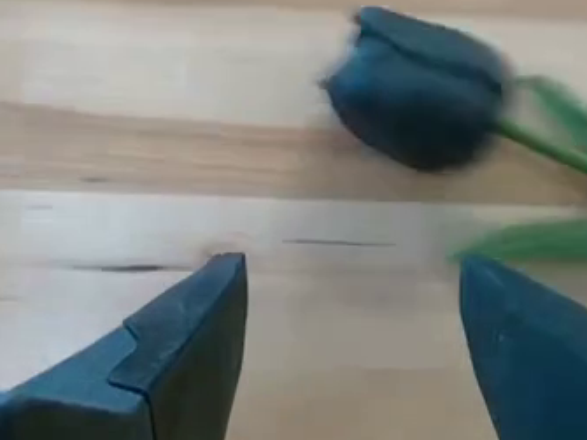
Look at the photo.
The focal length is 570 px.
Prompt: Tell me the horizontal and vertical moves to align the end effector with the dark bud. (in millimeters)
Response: 18 right; 30 up

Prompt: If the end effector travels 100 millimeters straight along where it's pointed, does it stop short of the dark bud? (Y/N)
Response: N

